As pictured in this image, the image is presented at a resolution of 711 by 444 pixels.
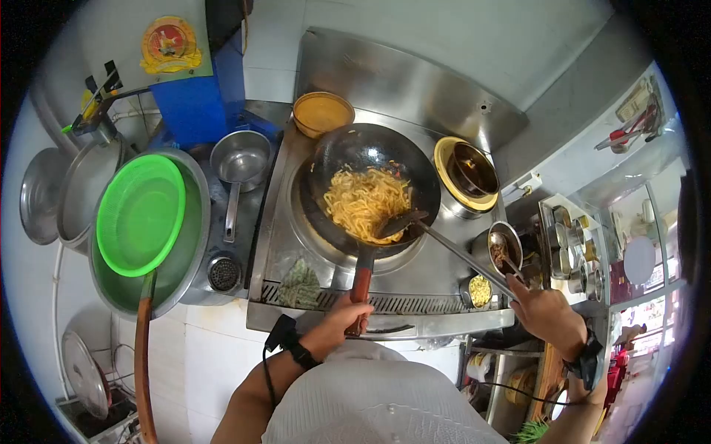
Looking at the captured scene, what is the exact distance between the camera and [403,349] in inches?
47.32

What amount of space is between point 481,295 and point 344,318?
19.24 inches

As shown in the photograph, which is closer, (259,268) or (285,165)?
(259,268)

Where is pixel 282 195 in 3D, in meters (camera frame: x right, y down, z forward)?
(-0.186, -0.091, 0.625)

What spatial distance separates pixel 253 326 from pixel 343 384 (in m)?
0.327

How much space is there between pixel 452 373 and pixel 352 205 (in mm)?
1500

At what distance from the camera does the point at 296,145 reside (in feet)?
2.250

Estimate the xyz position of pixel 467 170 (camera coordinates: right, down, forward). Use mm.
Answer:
(451, -215, 757)

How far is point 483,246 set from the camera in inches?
27.97

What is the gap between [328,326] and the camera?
362 mm

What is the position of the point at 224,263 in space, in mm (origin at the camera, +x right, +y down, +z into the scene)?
(-306, 90, 502)

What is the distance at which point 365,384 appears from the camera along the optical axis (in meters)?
0.219

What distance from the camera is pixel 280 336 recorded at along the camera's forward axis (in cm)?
33.7

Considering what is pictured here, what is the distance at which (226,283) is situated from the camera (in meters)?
0.484

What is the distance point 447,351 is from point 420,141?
52.92 inches

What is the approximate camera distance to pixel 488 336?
1064 millimetres

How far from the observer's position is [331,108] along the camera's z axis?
704 millimetres

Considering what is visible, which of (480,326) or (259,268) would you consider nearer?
(259,268)

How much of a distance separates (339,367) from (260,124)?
682 millimetres

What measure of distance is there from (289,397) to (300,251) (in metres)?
0.405
